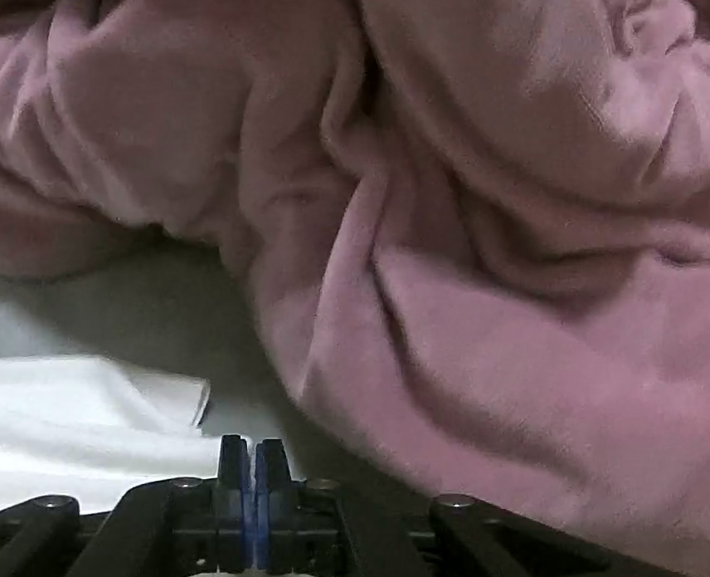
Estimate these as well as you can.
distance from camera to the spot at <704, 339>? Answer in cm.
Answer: Roughly 13.5 centimetres.
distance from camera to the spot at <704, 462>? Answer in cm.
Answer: Roughly 11.5 centimetres.
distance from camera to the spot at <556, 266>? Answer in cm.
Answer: Roughly 16.2 centimetres.
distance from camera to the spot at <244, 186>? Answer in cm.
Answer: Roughly 18.1 centimetres.
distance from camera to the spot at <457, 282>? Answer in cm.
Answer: Roughly 15.8 centimetres.
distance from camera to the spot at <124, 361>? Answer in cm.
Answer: Roughly 22.3 centimetres.
